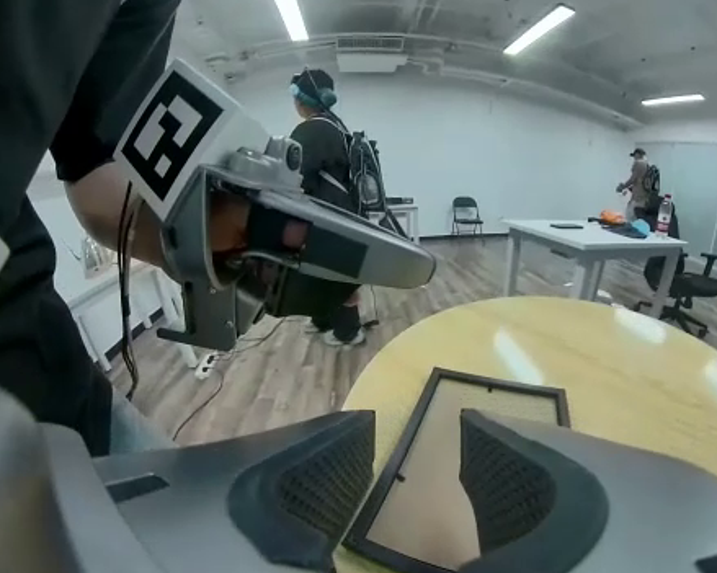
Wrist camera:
Input: What's the distance to the surface at x=335, y=397 from the camera position in m? A rough figure will do. Number only.
Output: 1.2
Input: What's the range from the camera to the surface at x=414, y=180 in m? A rough figure will do. Number only.
Output: 3.8
Input: Relative to the camera, is the surface at x=562, y=273 farther off than the surface at x=314, y=309?
Output: Yes.
Input: what is distance of the surface at x=423, y=121 to the camera
Give it in m. A rough figure will do. Number only.
Output: 3.5
